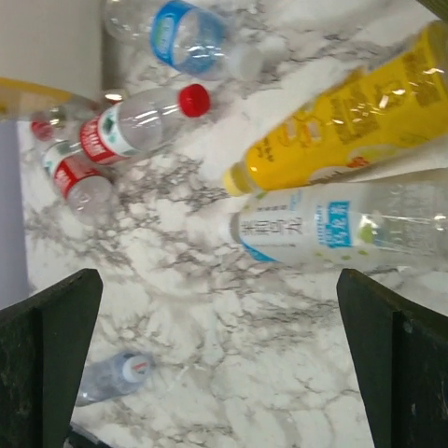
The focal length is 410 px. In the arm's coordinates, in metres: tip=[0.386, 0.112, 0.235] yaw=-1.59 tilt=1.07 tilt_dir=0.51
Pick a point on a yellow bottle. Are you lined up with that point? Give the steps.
Yellow bottle: at (401, 102)
Going straight down, the gripper lands at: (386, 250)
Error right in the picture ≈ 0.015 m
Error up in the picture ≈ 0.090 m
Picture right, in the arm's axes = (cos(yaw), sin(yaw)) = (cos(-1.59), sin(-1.59)) = (-0.019, -1.000)
Picture up, in the arm's axes = (-sin(yaw), cos(yaw)) = (1.000, -0.019)
Move = error right × picture right + error up × picture up = 0.015 × (-0.019, -1.000) + 0.090 × (1.000, -0.019) = (0.090, -0.017) m
Target = tip + move = (0.386, 0.112) + (0.090, -0.017) = (0.476, 0.095) m
Distance to move = √(0.090² + (-0.017)²) = 0.092 m
Lined up (within 0.02 m)? 0.092 ≥ 0.02, so no
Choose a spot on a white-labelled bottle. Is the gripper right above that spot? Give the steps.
White-labelled bottle: at (112, 377)
Going straight down, the gripper lands at: (386, 250)
Error right in the picture ≈ -0.359 m
Error up in the picture ≈ -0.180 m
Picture right, in the arm's axes = (cos(yaw), sin(yaw)) = (cos(-1.59), sin(-1.59)) = (-0.019, -1.000)
Picture up, in the arm's axes = (-sin(yaw), cos(yaw)) = (1.000, -0.019)
Move = error right × picture right + error up × picture up = -0.359 × (-0.019, -1.000) + (-0.180) × (1.000, -0.019) = (-0.173, 0.362) m
Target = tip + move = (0.386, 0.112) + (-0.173, 0.362) = (0.213, 0.474) m
Distance to move = √((-0.173)² + 0.362²) = 0.401 m
Lined up (within 0.02 m)? 0.401 ≥ 0.02, so no
